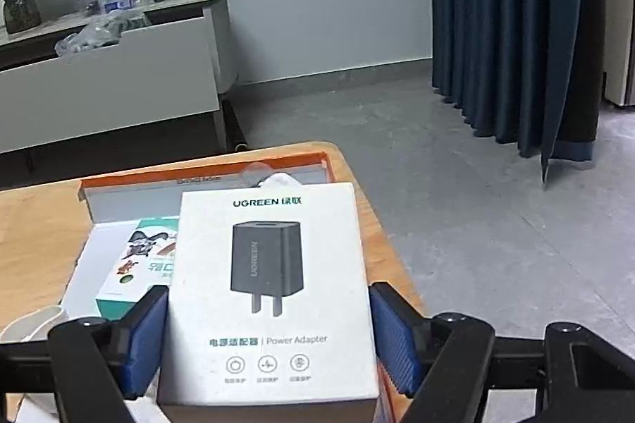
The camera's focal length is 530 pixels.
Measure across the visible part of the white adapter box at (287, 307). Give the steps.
True size ≈ 5.0 cm
Edge pixels: (169, 315), (369, 303)
Size in pixels = √((369 − 169)² + (315 − 303)²) = 200 px
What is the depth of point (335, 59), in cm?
175.5
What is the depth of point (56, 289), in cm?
40.6
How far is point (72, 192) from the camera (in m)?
0.558
